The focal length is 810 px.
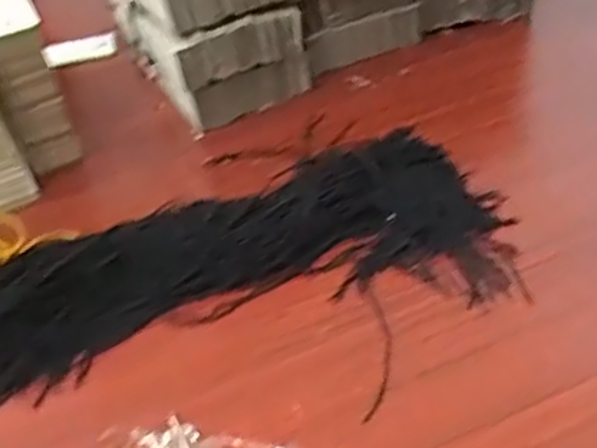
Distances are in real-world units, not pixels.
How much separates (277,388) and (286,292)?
2.39 inches

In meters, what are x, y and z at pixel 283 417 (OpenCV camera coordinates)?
(-0.007, 0.090, 0.375)

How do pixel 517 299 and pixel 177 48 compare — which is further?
pixel 177 48

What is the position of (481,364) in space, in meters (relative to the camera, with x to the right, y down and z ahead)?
(0.089, 0.068, 0.393)

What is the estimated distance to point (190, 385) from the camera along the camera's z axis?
39.4cm

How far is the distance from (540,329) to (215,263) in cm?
17.2

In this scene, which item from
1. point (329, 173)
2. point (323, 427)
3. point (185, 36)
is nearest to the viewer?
point (323, 427)

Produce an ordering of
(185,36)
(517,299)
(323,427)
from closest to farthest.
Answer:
1. (323,427)
2. (517,299)
3. (185,36)

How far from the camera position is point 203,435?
37.1 centimetres

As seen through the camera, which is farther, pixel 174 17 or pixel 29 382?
pixel 174 17

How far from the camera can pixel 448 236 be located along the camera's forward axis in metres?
0.45

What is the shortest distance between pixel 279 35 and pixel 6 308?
0.828 ft

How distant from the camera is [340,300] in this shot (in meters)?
0.43

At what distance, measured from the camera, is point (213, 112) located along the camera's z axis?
1.806 feet

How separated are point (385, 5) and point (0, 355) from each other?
1.194 feet

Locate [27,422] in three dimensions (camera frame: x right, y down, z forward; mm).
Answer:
(-131, 96, 391)

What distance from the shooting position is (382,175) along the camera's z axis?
0.46 metres

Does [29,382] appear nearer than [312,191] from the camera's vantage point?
Yes

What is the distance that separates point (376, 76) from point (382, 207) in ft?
0.55

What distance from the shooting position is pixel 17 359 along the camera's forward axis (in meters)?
0.41

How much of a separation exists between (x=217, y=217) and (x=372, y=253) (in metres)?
0.09

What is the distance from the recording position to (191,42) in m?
0.52

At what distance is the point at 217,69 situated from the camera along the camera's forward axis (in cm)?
53.0
